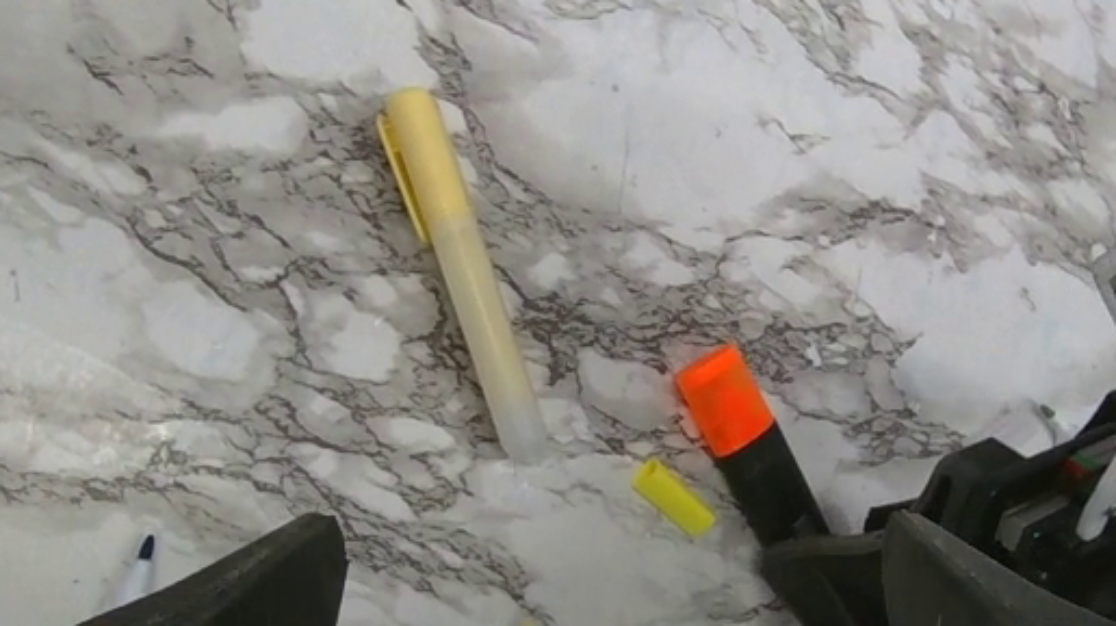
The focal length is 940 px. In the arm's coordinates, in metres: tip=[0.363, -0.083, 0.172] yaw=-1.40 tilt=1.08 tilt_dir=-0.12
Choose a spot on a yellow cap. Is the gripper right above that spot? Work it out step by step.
Yellow cap: at (664, 490)
Where the gripper would land: (384, 540)
Offset right in the image ≈ 0.092 m
Offset up in the image ≈ 0.018 m
Image right, in the arm's axes = (cos(yaw), sin(yaw)) = (cos(-1.40), sin(-1.40)) = (0.170, -0.985)
Image up, in the arm's axes = (-sin(yaw), cos(yaw)) = (0.985, 0.170)
Move = offset right * image right + offset up * image up = 0.092 * (0.170, -0.985) + 0.018 * (0.985, 0.170) = (0.033, -0.088) m
New position = tip + move = (0.363, -0.083) + (0.033, -0.088) = (0.396, -0.171) m
Distance to move = sqrt(0.033^2 + (-0.088)^2) = 0.094 m
Lined up (within 0.02 m)? 0.094 >= 0.02, so no
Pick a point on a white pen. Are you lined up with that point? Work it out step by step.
White pen: at (146, 562)
Where the gripper would land: (384, 540)
Offset right in the image ≈ -0.064 m
Offset up in the image ≈ -0.005 m
Image right, in the arm's axes = (cos(yaw), sin(yaw)) = (cos(-1.40), sin(-1.40)) = (0.170, -0.985)
Image up, in the arm's axes = (-sin(yaw), cos(yaw)) = (0.985, 0.170)
Move = offset right * image right + offset up * image up = -0.064 * (0.170, -0.985) + (-0.005) * (0.985, 0.170) = (-0.016, 0.062) m
New position = tip + move = (0.363, -0.083) + (-0.016, 0.062) = (0.347, -0.021) m
Distance to move = sqrt((-0.016)^2 + 0.062^2) = 0.064 m
Lined up (within 0.02 m)? 0.064 >= 0.02, so no
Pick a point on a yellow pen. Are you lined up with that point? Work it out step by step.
Yellow pen: at (414, 135)
Where the gripper would land: (384, 540)
Offset right in the image ≈ -0.002 m
Offset up in the image ≈ 0.120 m
Image right, in the arm's axes = (cos(yaw), sin(yaw)) = (cos(-1.40), sin(-1.40)) = (0.170, -0.985)
Image up, in the arm's axes = (-sin(yaw), cos(yaw)) = (0.985, 0.170)
Move = offset right * image right + offset up * image up = -0.002 * (0.170, -0.985) + 0.120 * (0.985, 0.170) = (0.118, 0.022) m
New position = tip + move = (0.363, -0.083) + (0.118, 0.022) = (0.481, -0.061) m
Distance to move = sqrt(0.118^2 + 0.022^2) = 0.120 m
Lined up (within 0.02 m)? 0.120 >= 0.02, so no
